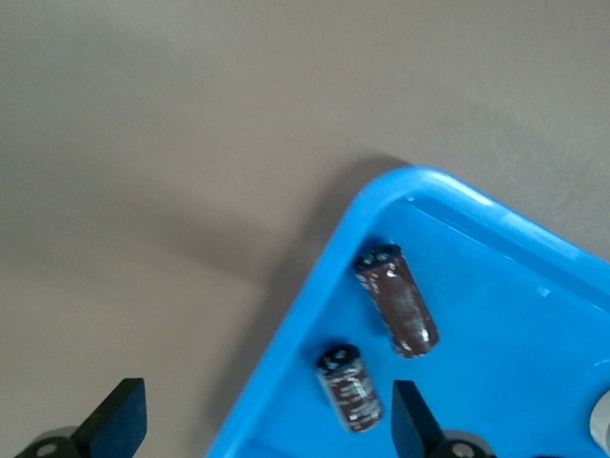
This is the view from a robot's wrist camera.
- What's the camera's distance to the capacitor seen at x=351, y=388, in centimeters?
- It's 24.2 centimetres away.
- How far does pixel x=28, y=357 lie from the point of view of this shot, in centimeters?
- Around 26.5 centimetres.
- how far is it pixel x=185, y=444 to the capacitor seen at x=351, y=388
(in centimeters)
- ~13.3 centimetres
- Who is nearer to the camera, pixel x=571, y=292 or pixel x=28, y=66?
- Pixel x=28, y=66 is the nearer one.
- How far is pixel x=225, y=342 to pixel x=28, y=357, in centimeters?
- About 13.0 centimetres, straight-line.
